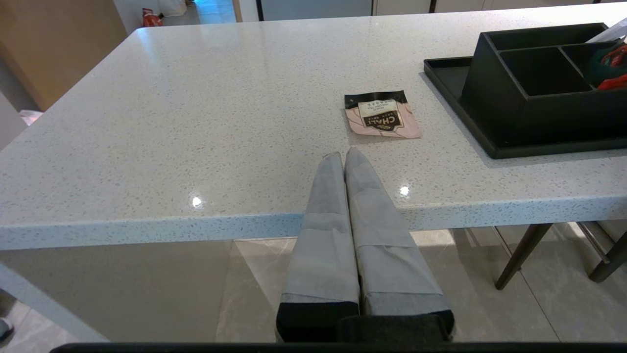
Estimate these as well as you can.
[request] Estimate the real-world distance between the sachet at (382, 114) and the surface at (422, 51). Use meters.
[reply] Around 0.227 m
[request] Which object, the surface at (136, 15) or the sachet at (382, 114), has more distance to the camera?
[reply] The surface at (136, 15)
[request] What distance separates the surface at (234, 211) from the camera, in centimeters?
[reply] Around 32.6 cm
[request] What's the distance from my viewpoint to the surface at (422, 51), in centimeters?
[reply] Around 56.9 cm
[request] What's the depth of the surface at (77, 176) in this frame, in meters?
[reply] Around 0.370 m
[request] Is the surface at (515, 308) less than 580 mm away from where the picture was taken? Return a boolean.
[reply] False
